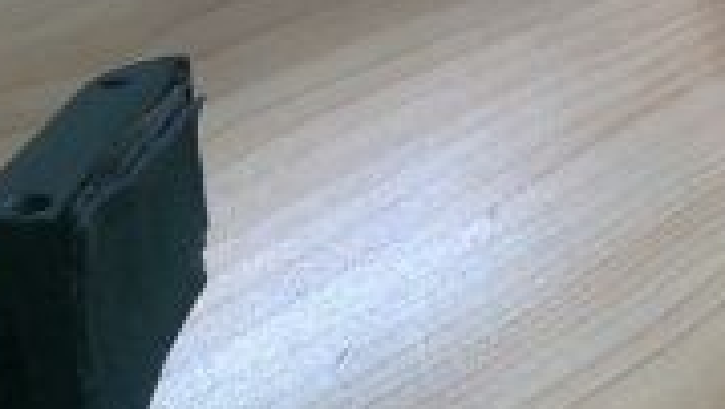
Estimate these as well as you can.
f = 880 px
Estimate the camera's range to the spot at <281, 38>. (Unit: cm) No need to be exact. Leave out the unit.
21
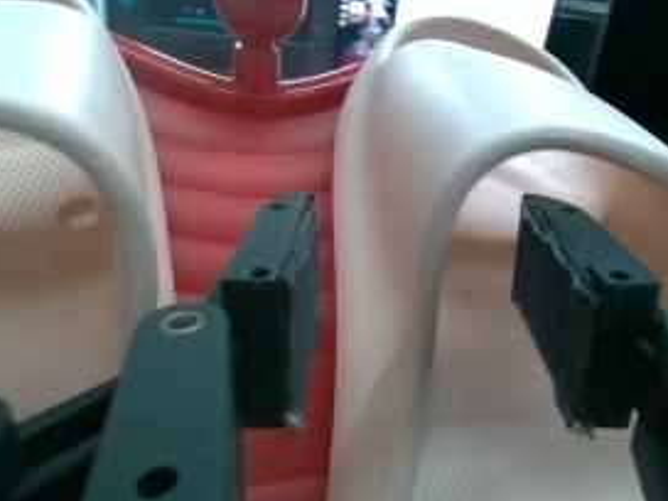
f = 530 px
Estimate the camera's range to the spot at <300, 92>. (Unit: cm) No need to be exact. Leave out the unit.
21
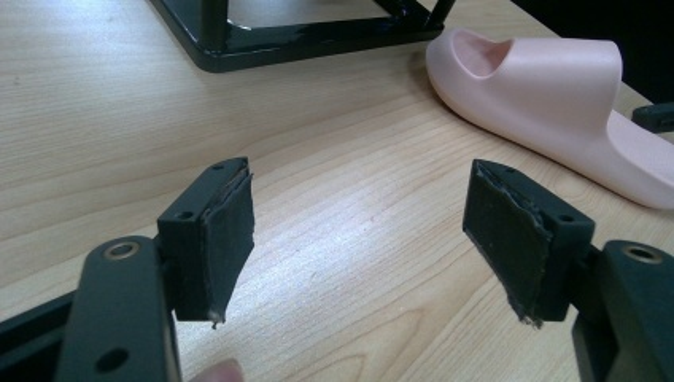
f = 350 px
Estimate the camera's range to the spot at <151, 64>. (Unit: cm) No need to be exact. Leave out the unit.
22
